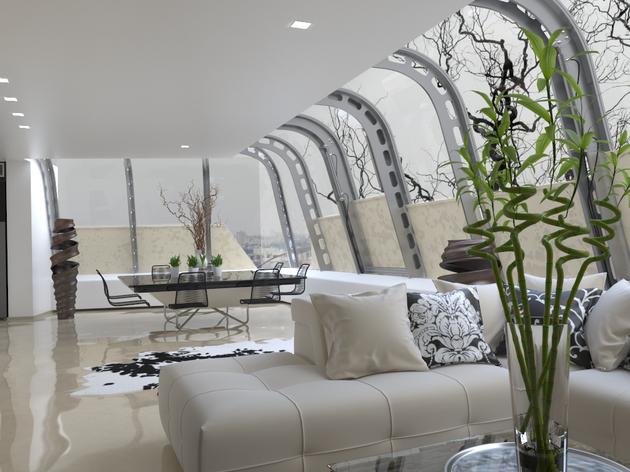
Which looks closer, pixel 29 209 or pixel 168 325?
pixel 168 325

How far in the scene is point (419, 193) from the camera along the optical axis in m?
7.21

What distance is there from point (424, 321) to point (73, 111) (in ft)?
17.3

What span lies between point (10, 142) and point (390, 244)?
599 cm

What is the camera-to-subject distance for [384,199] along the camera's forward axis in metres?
7.93

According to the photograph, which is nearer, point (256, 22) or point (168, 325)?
point (256, 22)

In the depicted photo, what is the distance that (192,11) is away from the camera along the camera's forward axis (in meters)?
3.90

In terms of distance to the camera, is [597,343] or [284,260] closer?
[597,343]

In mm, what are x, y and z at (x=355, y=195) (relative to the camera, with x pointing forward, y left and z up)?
(8795, -659, 659)

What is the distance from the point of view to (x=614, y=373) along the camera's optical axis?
9.40 feet

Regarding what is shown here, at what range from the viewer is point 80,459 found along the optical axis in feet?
10.4

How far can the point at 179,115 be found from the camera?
22.7ft

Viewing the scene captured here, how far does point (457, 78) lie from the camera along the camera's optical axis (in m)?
5.81

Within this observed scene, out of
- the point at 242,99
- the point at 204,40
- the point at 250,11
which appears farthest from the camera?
the point at 242,99

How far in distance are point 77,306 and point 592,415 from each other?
10428mm

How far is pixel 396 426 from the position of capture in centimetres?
263

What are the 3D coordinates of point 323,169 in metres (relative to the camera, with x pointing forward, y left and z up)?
(9.61, -0.15, 1.18)

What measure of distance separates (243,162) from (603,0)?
322 inches

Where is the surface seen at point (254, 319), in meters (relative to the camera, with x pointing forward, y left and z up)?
(9.10, 1.01, -1.40)

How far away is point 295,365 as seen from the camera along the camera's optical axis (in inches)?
130

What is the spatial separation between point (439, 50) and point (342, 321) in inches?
142

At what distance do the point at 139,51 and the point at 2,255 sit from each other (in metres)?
7.02

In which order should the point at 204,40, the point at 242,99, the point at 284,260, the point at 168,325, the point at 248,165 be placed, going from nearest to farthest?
the point at 204,40 → the point at 242,99 → the point at 168,325 → the point at 248,165 → the point at 284,260
